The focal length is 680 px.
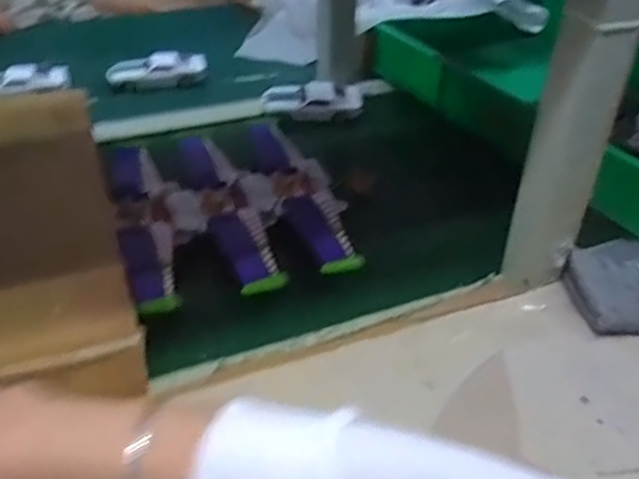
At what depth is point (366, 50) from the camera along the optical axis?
1003 mm

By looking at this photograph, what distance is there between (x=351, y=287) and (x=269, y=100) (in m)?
0.300

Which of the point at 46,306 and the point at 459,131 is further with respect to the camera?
the point at 459,131

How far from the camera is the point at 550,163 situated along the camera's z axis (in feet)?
1.857

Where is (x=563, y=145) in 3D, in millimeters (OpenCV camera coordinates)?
(203, -78, 552)

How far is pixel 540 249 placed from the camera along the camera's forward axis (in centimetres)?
61.3

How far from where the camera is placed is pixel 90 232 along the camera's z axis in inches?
24.35

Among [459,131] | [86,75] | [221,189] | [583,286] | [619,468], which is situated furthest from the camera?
[86,75]

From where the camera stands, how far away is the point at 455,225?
76.0 cm

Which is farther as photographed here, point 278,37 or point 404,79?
point 278,37

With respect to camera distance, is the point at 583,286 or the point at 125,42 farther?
the point at 125,42

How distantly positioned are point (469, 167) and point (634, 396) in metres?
0.371

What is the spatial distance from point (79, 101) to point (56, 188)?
202 mm

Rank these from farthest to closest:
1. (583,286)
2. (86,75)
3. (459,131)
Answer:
1. (86,75)
2. (459,131)
3. (583,286)

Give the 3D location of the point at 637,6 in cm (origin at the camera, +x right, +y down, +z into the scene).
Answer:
(25.3, -18.5, 52.1)

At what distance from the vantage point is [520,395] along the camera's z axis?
535 mm

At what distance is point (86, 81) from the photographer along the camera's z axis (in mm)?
996

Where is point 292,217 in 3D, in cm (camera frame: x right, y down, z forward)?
(-2.7, -2.3, 68.3)

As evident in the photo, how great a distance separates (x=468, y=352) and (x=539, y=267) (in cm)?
12.8

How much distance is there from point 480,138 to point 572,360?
1.254 feet

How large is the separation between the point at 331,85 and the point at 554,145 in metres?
0.415

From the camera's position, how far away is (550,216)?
59.3 cm

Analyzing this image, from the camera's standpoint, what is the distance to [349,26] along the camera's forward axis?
89.9 cm
